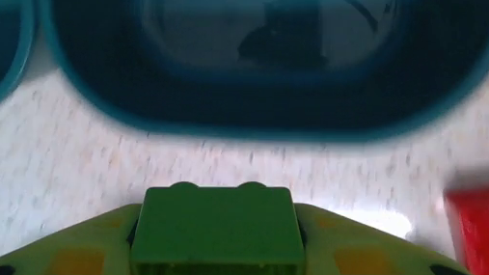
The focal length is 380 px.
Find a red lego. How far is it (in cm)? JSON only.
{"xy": [483, 215], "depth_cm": 17.1}
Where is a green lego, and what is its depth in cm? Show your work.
Location: (215, 249)
Edge pixels: (132, 247), (303, 247)
Apparent span = 303 - 132 = 171 px
Physical span: about 3.1 cm
Distance = focal length * physical span / apparent span = 380 * 3.1 / 171 = 6.9 cm
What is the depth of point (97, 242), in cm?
7.1
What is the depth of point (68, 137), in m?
0.23
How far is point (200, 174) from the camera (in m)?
0.22
